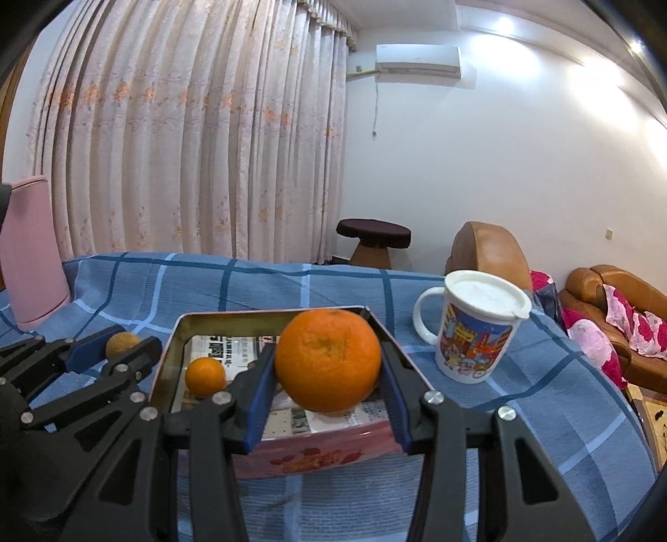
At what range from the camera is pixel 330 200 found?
2358 millimetres

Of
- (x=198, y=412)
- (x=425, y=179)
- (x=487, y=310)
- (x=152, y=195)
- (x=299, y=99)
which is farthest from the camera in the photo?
(x=425, y=179)

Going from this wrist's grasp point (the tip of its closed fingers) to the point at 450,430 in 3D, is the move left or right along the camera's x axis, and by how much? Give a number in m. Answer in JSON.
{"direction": "right", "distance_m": 0.035}

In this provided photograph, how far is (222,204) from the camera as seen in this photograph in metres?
1.277

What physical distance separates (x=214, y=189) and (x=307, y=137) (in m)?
1.023

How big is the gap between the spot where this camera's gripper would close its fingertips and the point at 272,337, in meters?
0.153

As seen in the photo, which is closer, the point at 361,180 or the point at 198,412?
the point at 198,412

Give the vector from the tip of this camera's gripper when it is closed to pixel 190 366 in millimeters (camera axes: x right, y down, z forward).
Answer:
(-115, 32, 58)

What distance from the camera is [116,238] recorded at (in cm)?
81.1

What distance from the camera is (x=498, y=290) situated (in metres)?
0.234

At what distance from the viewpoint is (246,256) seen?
1.588 metres

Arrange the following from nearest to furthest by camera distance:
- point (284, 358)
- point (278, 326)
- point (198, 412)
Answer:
point (198, 412) < point (284, 358) < point (278, 326)

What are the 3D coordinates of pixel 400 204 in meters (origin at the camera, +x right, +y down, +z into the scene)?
(0.726, -0.774, 2.300)

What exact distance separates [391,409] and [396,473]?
110 mm

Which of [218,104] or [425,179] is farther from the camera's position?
[425,179]

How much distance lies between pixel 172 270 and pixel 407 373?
0.338 meters

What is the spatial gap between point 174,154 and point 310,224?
1394mm

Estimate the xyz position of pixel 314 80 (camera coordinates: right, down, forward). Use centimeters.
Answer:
(-8.5, -168.5, 160.4)

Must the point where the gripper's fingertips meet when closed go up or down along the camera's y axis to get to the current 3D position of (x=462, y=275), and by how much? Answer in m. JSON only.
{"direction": "up", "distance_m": 0.047}

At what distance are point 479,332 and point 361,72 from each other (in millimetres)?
2763

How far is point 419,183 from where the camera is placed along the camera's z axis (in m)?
2.139

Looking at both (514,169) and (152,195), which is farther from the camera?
(514,169)

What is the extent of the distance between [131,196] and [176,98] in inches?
20.67

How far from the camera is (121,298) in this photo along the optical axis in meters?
0.295

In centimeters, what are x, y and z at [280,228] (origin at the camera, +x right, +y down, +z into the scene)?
(-33.6, -42.8, 187.9)

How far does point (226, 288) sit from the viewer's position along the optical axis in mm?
310

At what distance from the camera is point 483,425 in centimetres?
6.4
